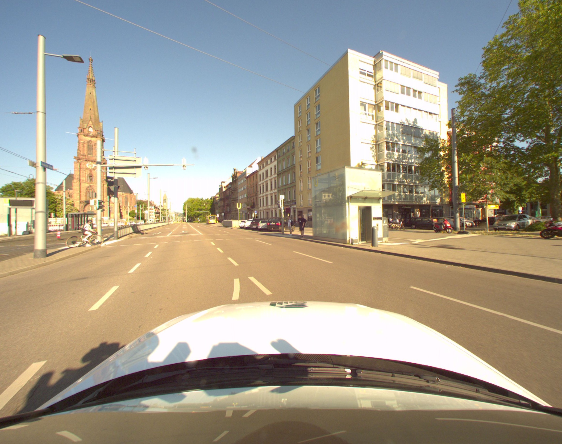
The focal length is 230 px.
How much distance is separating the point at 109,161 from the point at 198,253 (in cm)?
1212

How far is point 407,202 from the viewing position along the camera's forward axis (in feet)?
101

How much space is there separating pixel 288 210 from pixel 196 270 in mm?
38109

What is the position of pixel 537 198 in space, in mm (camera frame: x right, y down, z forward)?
(31667, -2894, 27487)

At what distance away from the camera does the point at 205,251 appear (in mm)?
10498

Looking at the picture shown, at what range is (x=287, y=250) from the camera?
427 inches

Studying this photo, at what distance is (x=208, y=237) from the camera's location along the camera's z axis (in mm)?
17583

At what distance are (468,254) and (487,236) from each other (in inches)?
320

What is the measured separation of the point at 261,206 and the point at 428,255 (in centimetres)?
5522

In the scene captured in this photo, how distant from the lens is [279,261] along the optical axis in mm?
7860

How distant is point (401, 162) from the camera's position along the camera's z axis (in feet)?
98.3

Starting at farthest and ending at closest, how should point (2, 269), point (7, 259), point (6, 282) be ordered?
1. point (7, 259)
2. point (2, 269)
3. point (6, 282)

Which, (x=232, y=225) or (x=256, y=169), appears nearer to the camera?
(x=232, y=225)

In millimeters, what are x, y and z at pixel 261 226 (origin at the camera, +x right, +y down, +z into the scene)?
(-2399, 593, 28345)

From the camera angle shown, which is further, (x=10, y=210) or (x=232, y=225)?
(x=232, y=225)

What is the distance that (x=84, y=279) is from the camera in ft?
20.6

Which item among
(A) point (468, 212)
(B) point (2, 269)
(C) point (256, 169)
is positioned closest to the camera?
(B) point (2, 269)

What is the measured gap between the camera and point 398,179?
29970 millimetres

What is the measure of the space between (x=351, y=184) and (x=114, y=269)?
11124 mm

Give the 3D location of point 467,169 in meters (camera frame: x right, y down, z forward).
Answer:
(16.97, -4.69, 20.28)

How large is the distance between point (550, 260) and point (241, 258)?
10.4 m

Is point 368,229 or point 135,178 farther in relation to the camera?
point 135,178

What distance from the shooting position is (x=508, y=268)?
6220 mm
